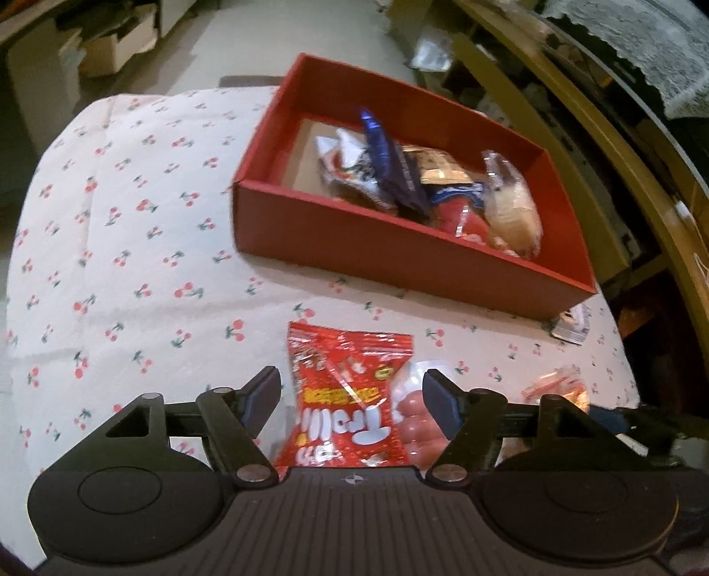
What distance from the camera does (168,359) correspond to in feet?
0.567

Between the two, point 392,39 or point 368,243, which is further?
point 392,39

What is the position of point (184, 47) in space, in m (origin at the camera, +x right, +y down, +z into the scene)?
(-0.572, -0.853, 0.766)

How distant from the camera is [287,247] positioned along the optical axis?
0.207 meters

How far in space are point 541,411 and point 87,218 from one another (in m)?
0.292

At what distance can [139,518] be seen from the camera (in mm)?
39

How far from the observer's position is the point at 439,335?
23.8cm

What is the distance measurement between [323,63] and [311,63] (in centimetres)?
1.1

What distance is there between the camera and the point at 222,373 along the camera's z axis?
0.181 metres

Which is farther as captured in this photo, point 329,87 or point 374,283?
point 329,87

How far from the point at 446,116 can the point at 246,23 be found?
1.270 metres

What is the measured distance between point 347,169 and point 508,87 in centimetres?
50.2

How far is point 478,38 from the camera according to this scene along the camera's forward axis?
0.578 meters

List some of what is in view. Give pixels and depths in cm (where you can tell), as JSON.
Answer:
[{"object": "red Trolli gummy bag", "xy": [346, 399]}, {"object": "pink sausage pack", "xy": [414, 419], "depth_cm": 19.1}]

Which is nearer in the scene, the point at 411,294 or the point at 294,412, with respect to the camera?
the point at 294,412

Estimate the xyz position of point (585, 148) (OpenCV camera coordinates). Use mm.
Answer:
(396, -258, 419)

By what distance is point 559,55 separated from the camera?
632mm

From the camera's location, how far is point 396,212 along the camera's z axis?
232mm
